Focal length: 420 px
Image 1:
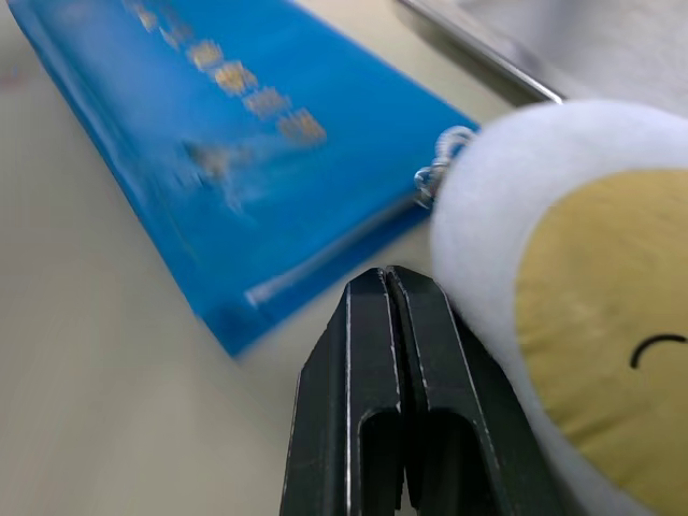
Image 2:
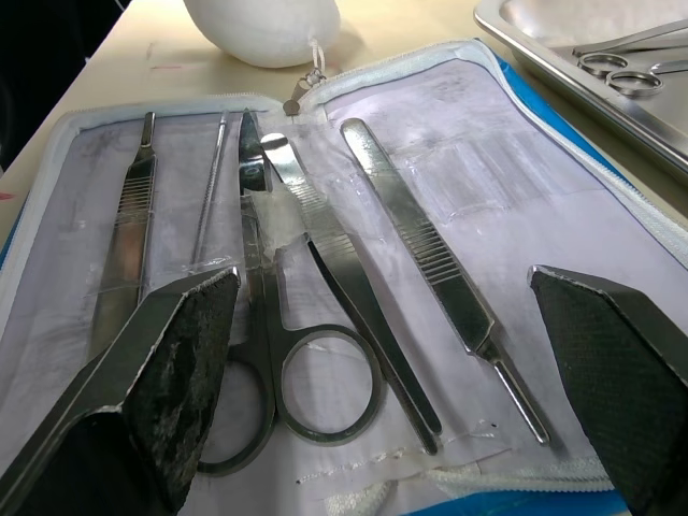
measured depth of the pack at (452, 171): 5.0 inches
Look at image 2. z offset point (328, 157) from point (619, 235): 1.3 inches
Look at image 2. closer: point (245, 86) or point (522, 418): point (522, 418)
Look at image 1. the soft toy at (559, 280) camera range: 2.4 inches
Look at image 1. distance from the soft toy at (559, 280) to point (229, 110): 4.1 inches
